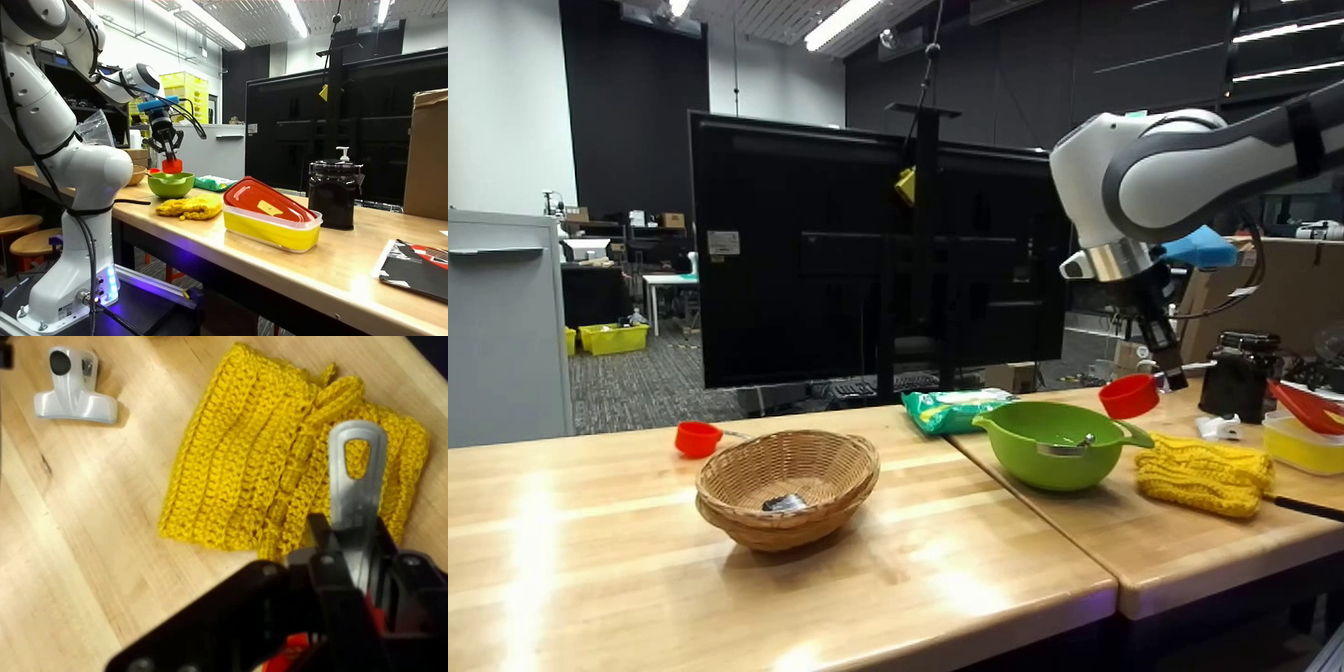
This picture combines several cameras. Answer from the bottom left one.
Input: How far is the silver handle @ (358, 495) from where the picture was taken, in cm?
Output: 15 centimeters.
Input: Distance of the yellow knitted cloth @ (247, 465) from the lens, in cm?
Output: 31 centimeters.
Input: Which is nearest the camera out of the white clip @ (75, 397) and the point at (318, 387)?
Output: The point at (318, 387).
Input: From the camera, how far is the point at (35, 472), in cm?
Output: 44 centimeters.
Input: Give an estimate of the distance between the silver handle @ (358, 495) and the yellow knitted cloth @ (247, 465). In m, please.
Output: 0.17 meters.
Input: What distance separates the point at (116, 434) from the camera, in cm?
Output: 41 centimeters.
